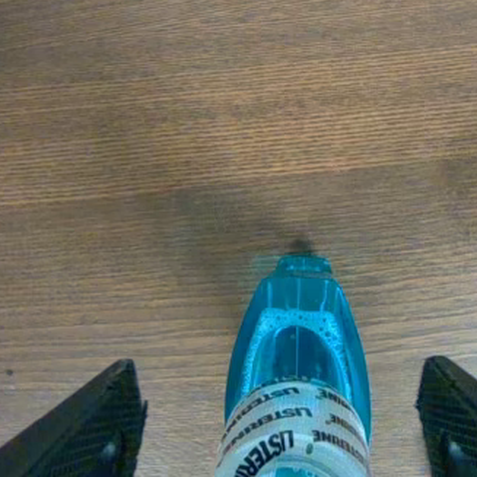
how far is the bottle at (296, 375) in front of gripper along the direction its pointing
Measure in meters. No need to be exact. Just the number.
0.01
